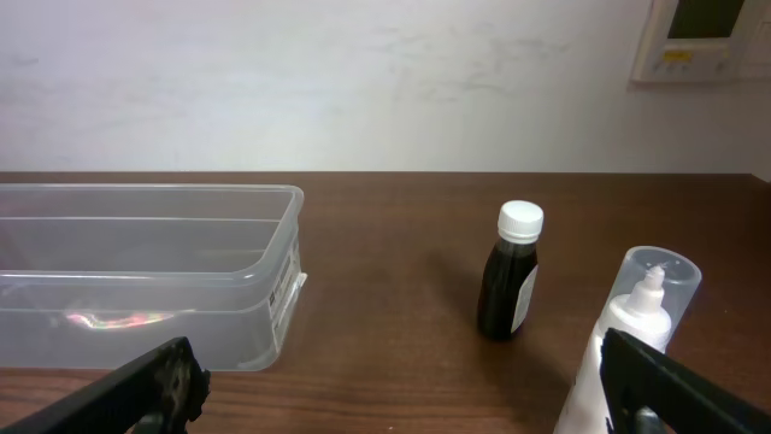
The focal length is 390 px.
Which direction, left or right from the camera's perspective, does the dark cylindrical bottle located at column 512, row 261 travel if someone pushes it directly away from the white bottle located at column 635, row 314?
(A) right (B) left
(B) left
Of the two upright gridlines in a rule-of-thirds overlay, which one, left or right, is more distant from the white bottle located at column 635, row 314?
(A) right (B) left
(B) left
If they were matching objects, which would take up more pixels in this wrist-camera shot, the white bottle located at column 635, row 314 or the dark cylindrical bottle located at column 512, row 261?
(A) the white bottle (B) the dark cylindrical bottle
(A) the white bottle
Of the statements the dark cylindrical bottle located at column 512, row 261 is nearer or the white bottle located at column 635, row 314 is nearer, regarding closeness to the lens, which one is an error?
(A) the white bottle is nearer (B) the dark cylindrical bottle is nearer
(B) the dark cylindrical bottle is nearer
A card covers exactly one half of the image, right or left. Which half must it be if the part of the container located at column 84, row 299 is hidden?
(A) right (B) left
(B) left
